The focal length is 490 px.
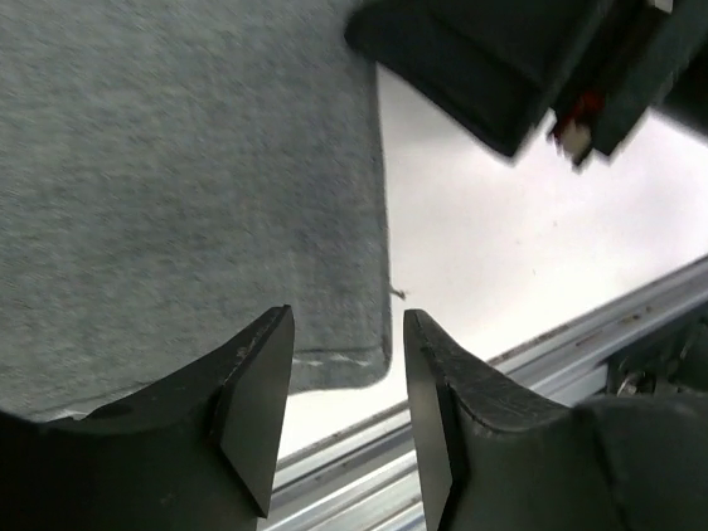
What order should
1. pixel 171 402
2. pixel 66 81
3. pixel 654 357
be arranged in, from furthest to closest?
1. pixel 654 357
2. pixel 66 81
3. pixel 171 402

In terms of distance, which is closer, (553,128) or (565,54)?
(565,54)

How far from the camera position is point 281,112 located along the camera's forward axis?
0.194 metres

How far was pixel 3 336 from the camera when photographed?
177 millimetres

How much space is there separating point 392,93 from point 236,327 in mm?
124

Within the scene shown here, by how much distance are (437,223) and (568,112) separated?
105 millimetres

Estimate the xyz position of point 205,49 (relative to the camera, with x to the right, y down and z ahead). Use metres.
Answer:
(-0.053, -0.077, 0.176)

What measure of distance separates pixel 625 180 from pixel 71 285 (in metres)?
0.317

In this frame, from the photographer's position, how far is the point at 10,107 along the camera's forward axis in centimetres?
15.7

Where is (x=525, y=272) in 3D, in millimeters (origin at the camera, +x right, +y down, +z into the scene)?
(105, 4, 298)

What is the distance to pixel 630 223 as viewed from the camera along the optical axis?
334 millimetres

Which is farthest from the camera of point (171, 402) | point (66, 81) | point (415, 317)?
point (66, 81)

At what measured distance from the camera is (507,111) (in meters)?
0.151

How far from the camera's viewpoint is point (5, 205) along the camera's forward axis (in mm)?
165

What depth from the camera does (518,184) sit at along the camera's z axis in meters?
0.271

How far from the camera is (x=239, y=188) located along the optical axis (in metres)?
0.197

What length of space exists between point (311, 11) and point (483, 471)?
183 mm

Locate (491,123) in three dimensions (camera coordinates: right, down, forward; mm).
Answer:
(43, -44, 152)

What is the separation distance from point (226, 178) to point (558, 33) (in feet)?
0.414

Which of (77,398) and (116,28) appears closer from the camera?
(116,28)

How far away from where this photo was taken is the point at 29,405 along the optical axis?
0.188 metres

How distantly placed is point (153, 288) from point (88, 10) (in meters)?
0.098

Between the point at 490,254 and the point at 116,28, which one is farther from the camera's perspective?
the point at 490,254
